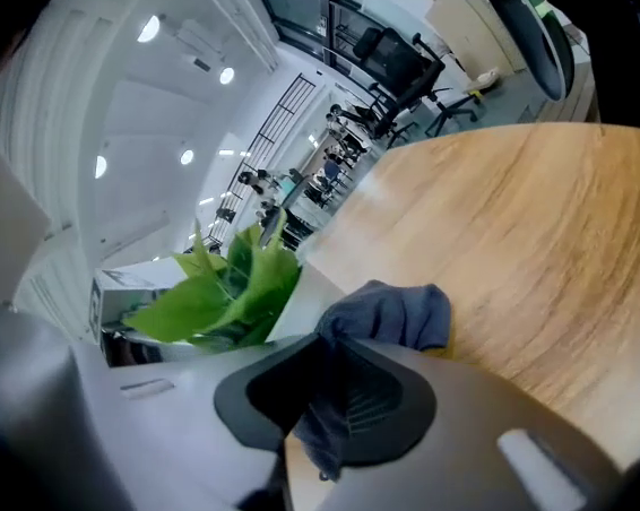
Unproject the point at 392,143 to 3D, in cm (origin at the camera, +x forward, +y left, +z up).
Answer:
(227.7, -115.6, 182.7)

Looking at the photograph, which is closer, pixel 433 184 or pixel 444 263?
pixel 444 263

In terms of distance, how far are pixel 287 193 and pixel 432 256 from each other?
1303mm

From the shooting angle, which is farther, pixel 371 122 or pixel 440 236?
pixel 371 122

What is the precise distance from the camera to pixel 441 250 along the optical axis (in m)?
0.140

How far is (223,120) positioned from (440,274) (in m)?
7.960

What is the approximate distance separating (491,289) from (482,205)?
0.087 metres

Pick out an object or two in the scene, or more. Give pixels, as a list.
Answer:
- cloth [391,312]

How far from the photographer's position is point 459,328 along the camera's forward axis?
90mm

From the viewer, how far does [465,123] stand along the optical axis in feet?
2.966

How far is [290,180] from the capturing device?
138.7cm

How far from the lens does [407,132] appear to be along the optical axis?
211.1 centimetres

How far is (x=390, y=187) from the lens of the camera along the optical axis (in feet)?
1.129

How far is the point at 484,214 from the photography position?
110mm

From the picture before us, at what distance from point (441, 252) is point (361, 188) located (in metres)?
0.514

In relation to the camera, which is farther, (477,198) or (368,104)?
(368,104)

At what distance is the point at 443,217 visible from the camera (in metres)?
0.157

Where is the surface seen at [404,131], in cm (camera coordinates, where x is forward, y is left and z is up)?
(228.0, -140.5, 211.9)
